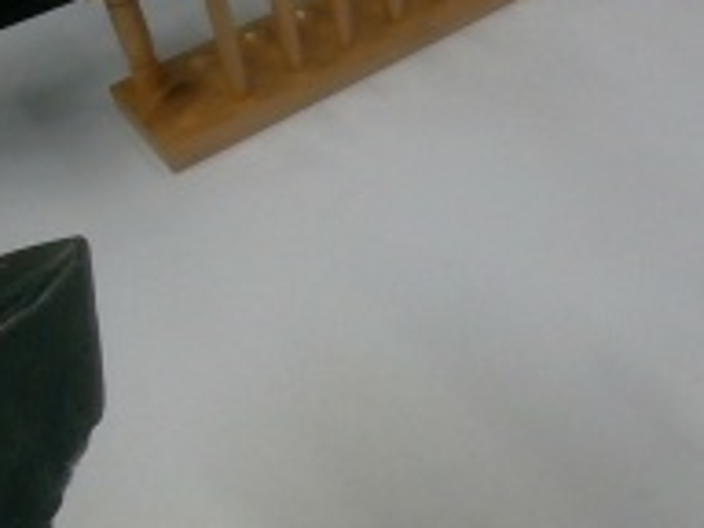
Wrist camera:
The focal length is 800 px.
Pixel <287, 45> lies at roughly 37 cm from the camera.
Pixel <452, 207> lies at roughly 33 cm from the camera.
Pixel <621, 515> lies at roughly 23 cm from the camera.
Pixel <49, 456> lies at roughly 8 cm from the camera.
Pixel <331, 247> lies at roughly 32 cm from the camera.
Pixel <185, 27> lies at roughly 46 cm from the camera.
